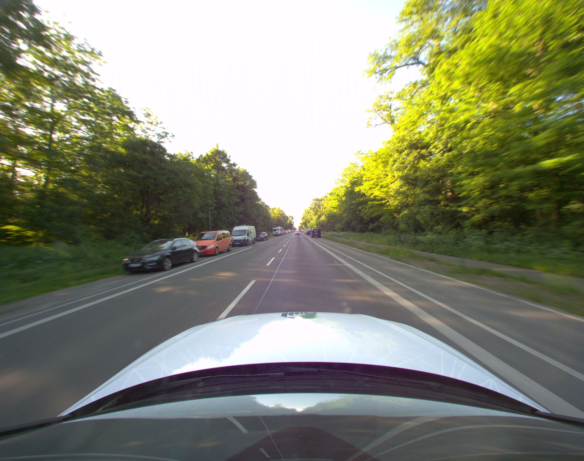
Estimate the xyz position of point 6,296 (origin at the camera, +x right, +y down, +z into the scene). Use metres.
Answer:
(-8.16, 1.88, 6.17)

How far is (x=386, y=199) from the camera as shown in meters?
27.5

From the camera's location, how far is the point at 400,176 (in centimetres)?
1980

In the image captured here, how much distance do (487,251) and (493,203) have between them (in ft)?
16.5

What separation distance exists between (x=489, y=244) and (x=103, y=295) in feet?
51.7

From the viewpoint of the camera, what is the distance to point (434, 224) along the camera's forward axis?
17000 millimetres

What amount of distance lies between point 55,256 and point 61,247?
2.53 metres

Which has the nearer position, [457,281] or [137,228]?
[457,281]

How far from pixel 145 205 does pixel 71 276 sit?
51.4ft

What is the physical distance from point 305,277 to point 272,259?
4803mm

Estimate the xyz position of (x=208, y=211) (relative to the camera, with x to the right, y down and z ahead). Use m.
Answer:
(-13.00, -2.67, 32.59)

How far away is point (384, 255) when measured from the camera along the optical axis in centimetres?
1314

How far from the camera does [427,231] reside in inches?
653

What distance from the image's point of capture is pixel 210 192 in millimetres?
32805

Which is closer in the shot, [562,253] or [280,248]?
[562,253]

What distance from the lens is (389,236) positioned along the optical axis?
21.2 m

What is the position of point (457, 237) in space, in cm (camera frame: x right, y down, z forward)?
(979, 49, 1324)

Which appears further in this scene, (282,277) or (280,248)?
(280,248)

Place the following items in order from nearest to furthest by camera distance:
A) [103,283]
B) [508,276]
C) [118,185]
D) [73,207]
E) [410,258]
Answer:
[508,276]
[103,283]
[410,258]
[73,207]
[118,185]

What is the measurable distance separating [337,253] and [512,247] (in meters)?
8.49

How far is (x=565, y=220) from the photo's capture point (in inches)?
403

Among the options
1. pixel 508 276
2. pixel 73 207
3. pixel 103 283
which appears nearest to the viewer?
pixel 508 276

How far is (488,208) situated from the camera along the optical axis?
42.7ft
